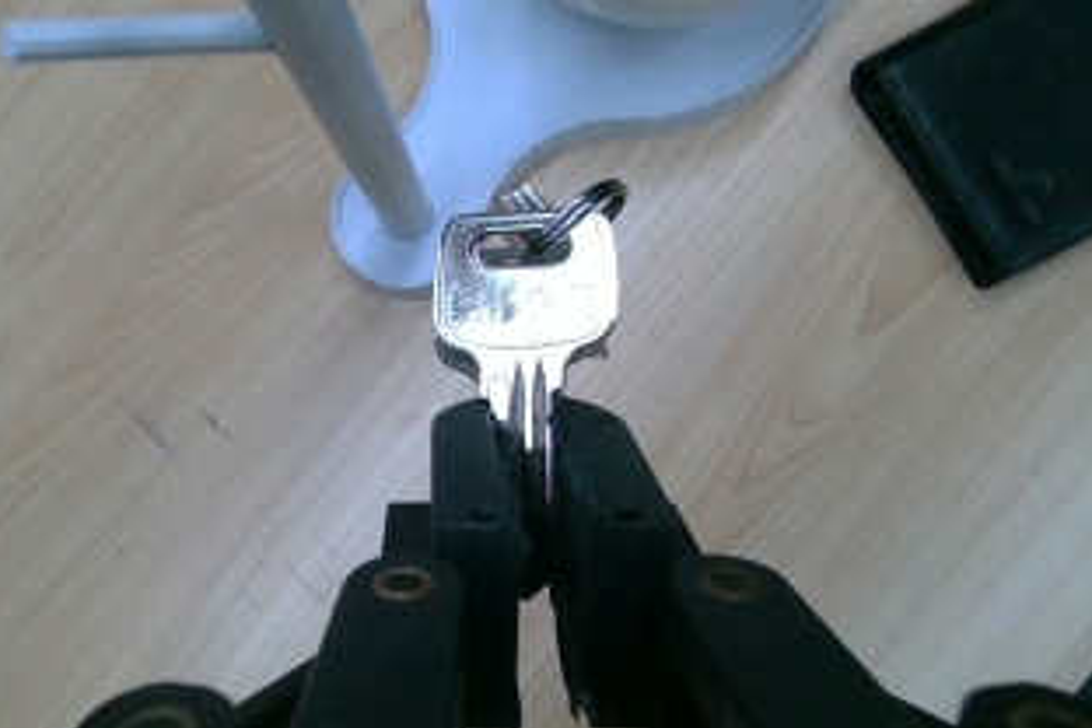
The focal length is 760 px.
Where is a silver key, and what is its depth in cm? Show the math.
Pixel: (523, 313)
Endpoints: (439, 334), (607, 334)
Size in pixels = 607 - 439 = 168 px
Real size ≈ 2.4 cm
Depth = focal length × real size / size in pixels = 760 × 2.4 / 168 = 10.9 cm
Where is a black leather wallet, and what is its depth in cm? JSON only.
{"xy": [1023, 99], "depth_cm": 26.2}
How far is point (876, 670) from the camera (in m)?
0.264
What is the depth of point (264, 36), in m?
0.162
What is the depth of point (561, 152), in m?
0.294
